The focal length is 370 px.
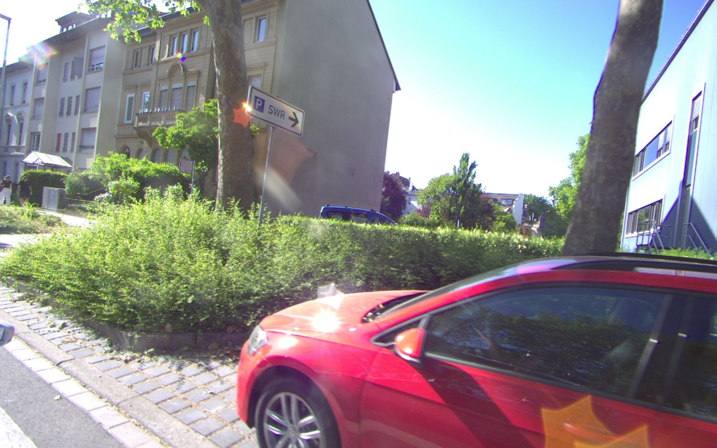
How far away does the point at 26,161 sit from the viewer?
28395 mm

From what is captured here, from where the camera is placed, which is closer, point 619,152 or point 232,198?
point 619,152

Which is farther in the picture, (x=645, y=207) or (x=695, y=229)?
(x=645, y=207)

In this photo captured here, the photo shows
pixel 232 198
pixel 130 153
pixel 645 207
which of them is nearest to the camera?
pixel 232 198

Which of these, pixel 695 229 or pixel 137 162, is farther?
pixel 137 162

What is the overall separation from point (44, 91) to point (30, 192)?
16.2 m

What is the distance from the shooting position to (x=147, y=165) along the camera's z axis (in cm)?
2034

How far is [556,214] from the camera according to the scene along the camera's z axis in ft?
56.6

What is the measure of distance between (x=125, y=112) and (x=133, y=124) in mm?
1620

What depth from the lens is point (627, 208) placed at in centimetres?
407

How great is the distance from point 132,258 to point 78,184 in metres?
19.4

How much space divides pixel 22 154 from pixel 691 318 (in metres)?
47.7

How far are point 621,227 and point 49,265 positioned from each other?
6.93 m

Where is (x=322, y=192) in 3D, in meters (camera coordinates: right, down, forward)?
(-2.27, -2.41, 22.29)

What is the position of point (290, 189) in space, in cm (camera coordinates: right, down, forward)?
(-376, -228, 1982)

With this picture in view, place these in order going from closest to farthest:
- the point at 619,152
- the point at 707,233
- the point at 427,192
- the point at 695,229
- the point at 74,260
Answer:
the point at 619,152
the point at 74,260
the point at 707,233
the point at 695,229
the point at 427,192

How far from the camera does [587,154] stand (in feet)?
13.9

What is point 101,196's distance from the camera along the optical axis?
21.4m

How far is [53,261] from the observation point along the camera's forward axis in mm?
4907

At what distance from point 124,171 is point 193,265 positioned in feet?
60.8

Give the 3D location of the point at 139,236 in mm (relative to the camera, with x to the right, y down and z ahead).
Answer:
(-3299, 31, 5512)

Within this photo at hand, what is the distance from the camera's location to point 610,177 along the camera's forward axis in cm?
400

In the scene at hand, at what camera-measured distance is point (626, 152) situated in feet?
13.0
